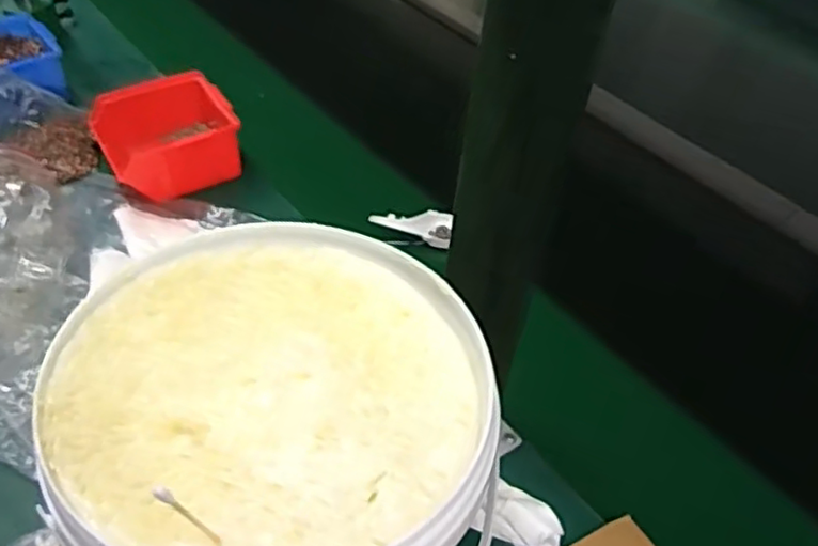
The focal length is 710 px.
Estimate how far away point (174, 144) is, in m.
0.73
